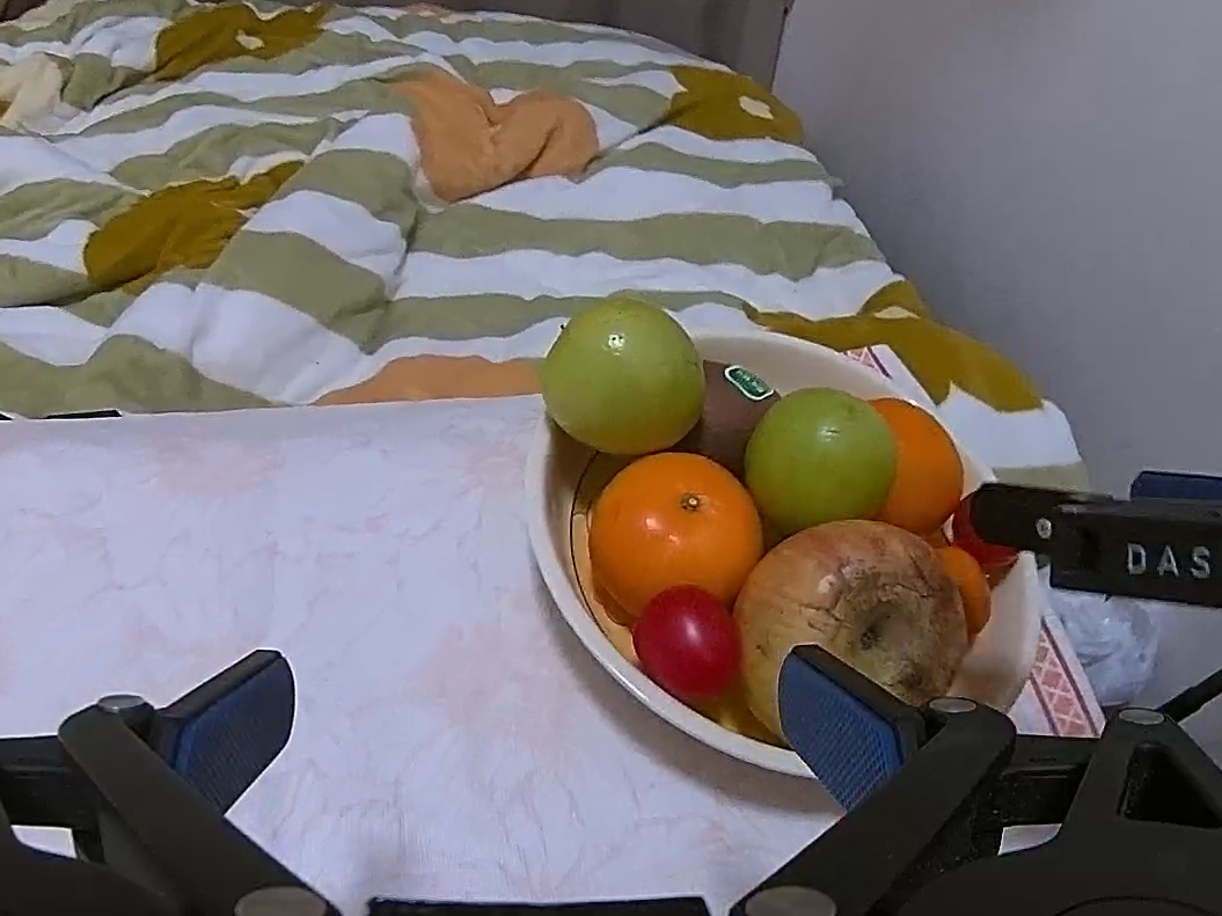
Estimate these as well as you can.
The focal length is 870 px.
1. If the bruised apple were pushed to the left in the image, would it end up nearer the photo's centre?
Yes.
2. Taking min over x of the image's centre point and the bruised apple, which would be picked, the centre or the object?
The centre.
